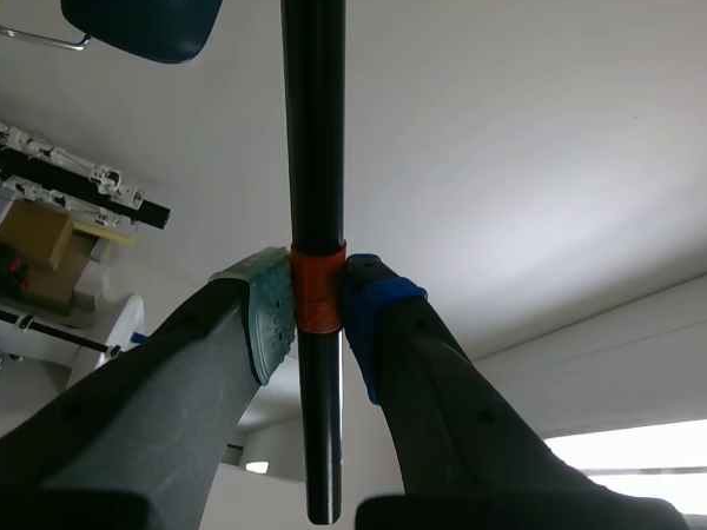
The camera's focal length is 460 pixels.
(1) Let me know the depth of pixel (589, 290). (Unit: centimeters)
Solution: 178.4
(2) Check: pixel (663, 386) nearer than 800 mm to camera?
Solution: no
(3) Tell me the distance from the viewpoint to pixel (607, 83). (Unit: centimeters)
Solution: 104.3
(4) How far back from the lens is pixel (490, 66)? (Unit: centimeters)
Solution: 107.3
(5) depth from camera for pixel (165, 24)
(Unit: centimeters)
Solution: 75.0
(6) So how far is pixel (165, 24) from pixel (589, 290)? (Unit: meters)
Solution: 1.687
